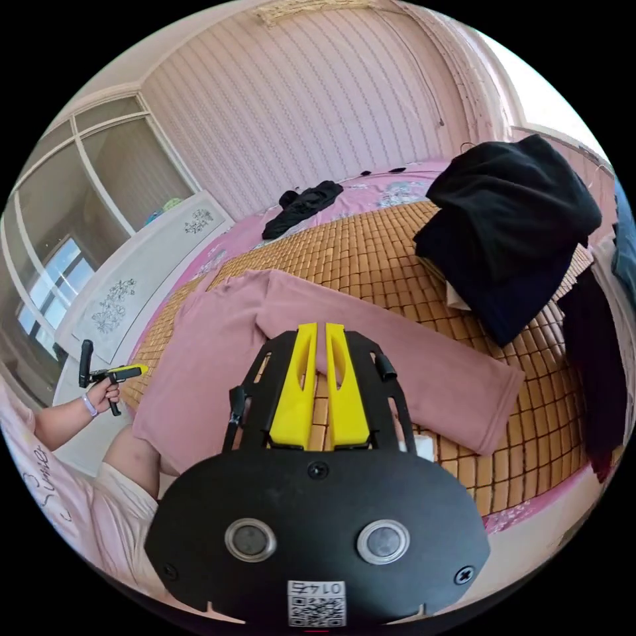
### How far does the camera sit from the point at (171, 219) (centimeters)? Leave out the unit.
102.4

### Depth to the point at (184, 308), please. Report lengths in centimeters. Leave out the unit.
60.1

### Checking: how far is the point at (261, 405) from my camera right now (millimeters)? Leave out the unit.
68

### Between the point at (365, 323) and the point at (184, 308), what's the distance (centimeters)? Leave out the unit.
65.6

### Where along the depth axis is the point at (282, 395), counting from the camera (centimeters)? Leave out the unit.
7.2

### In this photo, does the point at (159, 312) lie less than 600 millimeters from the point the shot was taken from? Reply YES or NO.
NO

